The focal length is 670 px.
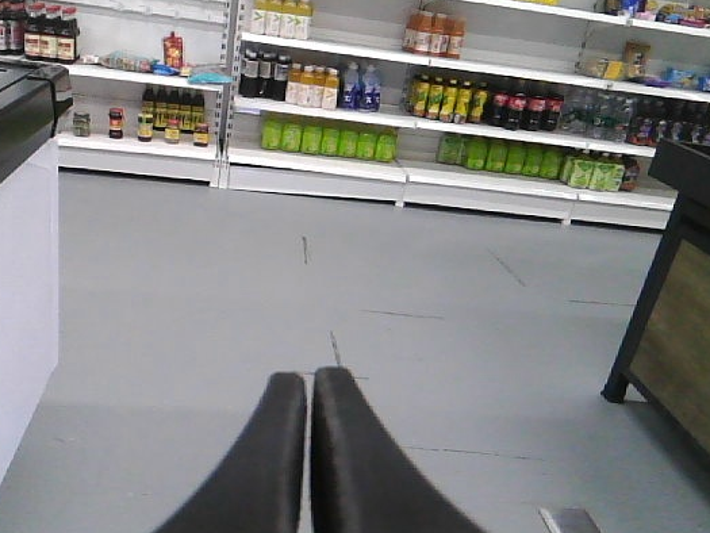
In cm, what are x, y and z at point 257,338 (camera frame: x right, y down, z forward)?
(-28.9, 21.5, 197.6)

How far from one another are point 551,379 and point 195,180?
192.0cm

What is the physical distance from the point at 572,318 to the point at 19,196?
2075mm

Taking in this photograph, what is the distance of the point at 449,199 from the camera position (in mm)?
3420

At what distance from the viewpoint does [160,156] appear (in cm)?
308.2

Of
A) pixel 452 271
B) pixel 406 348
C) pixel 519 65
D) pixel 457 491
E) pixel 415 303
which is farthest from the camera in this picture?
pixel 519 65

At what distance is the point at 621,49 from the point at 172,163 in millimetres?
2422

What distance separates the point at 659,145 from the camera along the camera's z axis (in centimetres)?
179.3

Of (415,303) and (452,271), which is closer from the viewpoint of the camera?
(415,303)

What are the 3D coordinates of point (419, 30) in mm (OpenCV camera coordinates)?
(313, -1148, 3260)

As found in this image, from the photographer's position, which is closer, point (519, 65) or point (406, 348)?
point (406, 348)

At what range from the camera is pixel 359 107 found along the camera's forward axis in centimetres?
332.4

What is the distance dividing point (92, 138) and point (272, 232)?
41.33 inches

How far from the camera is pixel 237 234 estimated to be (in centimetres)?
268.0

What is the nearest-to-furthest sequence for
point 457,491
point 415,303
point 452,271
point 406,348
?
1. point 457,491
2. point 406,348
3. point 415,303
4. point 452,271

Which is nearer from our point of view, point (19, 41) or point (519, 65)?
point (19, 41)

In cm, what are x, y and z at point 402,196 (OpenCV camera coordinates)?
(23.6, -35.0, 337.3)

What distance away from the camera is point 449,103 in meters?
3.36

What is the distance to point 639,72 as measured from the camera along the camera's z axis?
11.766 feet

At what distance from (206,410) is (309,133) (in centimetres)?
201.1

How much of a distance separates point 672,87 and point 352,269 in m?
2.14

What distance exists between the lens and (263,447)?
0.340 feet

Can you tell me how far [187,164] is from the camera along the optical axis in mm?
3123
